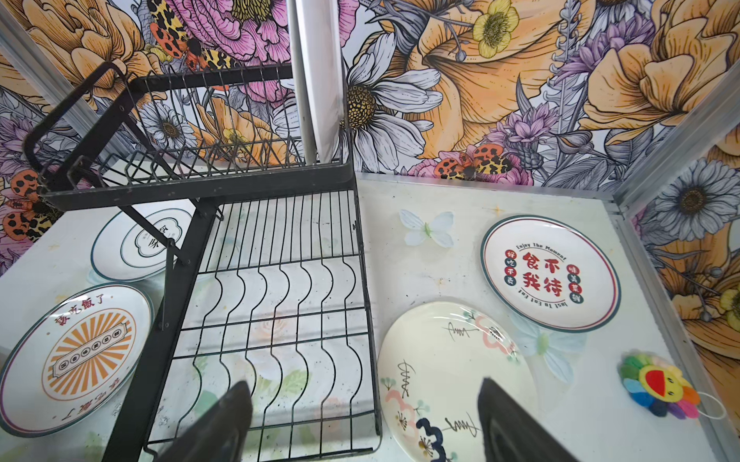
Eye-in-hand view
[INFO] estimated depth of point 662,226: 490 millimetres.
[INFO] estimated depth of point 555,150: 517 millimetres.
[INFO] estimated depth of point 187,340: 370 millimetres.
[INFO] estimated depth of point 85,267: 470 millimetres.
